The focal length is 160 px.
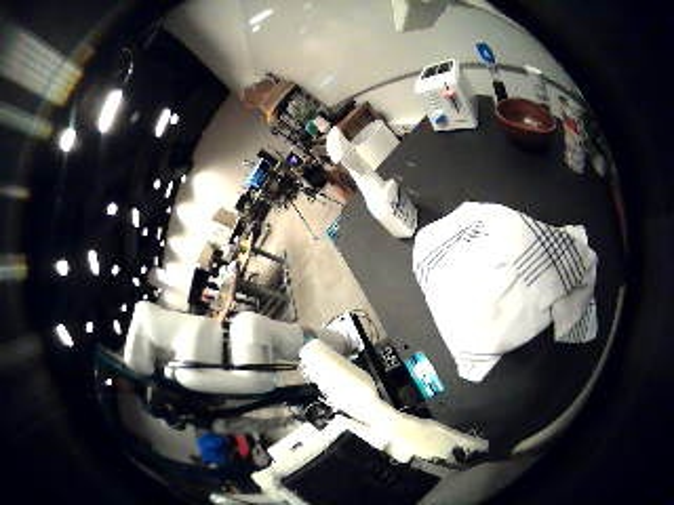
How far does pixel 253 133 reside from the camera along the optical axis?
4.498 metres

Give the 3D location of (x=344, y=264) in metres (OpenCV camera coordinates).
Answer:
(0.096, 0.154, 1.662)

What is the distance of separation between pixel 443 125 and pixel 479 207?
366 mm

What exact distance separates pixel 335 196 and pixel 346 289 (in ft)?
4.933

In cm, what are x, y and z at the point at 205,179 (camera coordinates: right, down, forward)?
(-481.5, -258.4, 455.6)

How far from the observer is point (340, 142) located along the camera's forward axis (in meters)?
0.218

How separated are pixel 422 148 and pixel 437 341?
0.573 metres

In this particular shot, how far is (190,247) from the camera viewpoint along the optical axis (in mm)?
5196

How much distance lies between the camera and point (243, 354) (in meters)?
0.237

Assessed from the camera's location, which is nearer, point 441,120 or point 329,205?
point 441,120

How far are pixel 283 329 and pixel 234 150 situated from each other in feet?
21.734

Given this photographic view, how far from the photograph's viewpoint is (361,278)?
432 mm

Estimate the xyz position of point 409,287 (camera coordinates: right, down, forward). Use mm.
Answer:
(162, 82, 323)

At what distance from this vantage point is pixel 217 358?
0.718ft

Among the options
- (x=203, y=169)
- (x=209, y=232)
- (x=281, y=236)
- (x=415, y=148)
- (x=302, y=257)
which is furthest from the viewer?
(x=209, y=232)

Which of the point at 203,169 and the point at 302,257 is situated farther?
the point at 203,169

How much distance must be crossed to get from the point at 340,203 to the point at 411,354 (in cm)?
209.6

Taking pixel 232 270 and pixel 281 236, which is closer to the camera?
pixel 232 270

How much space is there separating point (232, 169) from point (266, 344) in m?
6.568

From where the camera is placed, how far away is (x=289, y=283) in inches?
91.06

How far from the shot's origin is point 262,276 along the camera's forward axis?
11.010 feet

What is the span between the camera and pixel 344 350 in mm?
420

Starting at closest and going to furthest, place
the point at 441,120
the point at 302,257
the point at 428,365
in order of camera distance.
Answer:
1. the point at 428,365
2. the point at 441,120
3. the point at 302,257
